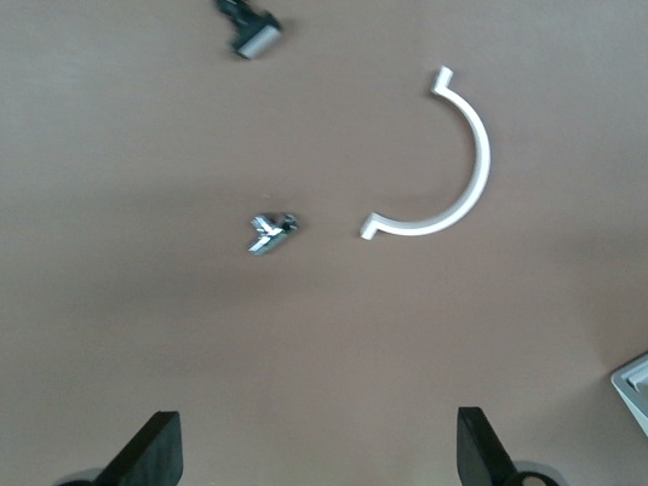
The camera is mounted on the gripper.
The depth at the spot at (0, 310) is 58.6 centimetres.
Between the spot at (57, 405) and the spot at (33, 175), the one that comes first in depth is the spot at (33, 175).
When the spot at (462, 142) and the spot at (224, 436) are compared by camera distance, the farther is the spot at (224, 436).
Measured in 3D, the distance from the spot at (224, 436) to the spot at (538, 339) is 42.2 centimetres.
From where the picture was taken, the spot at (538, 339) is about 56.0 centimetres away.
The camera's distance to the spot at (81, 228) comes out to 54.9 centimetres.
